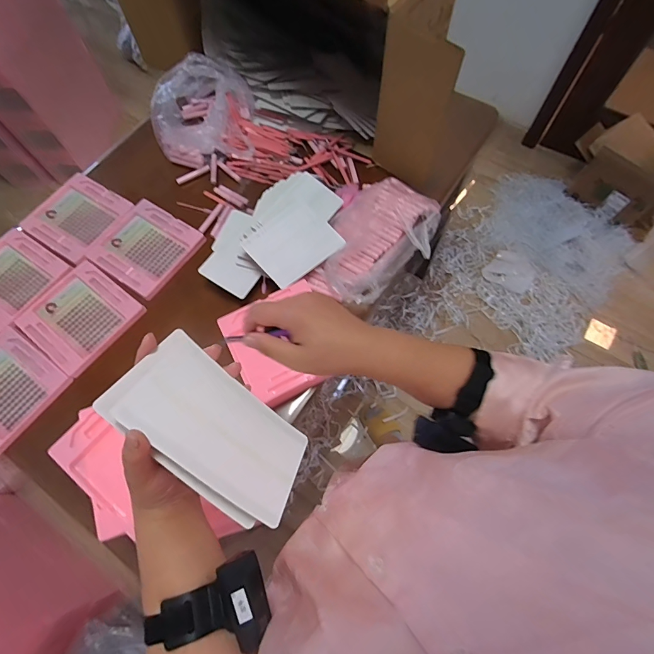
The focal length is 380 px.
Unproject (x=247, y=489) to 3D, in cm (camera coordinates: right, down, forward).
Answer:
(-7.2, 14.8, 34.1)

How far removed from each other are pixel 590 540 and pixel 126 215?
3.261 ft

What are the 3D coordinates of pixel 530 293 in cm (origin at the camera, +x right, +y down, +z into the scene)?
(90.6, -15.0, 167.2)

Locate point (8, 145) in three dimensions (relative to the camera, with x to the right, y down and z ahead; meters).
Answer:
(-1.533, -0.872, 1.805)

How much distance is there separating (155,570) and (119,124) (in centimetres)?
252.1

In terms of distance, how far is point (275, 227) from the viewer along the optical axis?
0.827 m

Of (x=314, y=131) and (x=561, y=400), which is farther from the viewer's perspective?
(x=314, y=131)

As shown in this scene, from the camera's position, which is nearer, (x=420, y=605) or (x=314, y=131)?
(x=420, y=605)

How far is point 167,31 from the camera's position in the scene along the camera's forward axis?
0.941 metres

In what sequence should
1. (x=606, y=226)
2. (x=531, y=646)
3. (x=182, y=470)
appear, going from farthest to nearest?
(x=606, y=226) > (x=182, y=470) > (x=531, y=646)

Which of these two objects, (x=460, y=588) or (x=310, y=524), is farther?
(x=310, y=524)

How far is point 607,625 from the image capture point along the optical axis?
17.5cm

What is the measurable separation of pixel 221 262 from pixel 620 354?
166.1 centimetres

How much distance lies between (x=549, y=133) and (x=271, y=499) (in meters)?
2.399

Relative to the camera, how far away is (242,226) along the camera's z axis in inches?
31.94

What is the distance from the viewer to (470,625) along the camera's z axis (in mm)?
218

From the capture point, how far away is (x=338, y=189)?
88.7 centimetres

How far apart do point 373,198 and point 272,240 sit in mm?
239

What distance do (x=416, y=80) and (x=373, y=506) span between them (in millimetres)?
723

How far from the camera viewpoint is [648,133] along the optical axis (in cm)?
159.0

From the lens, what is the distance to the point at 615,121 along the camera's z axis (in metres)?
1.710

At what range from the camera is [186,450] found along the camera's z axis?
1.063ft

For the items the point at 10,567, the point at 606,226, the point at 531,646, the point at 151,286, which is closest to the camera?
the point at 531,646
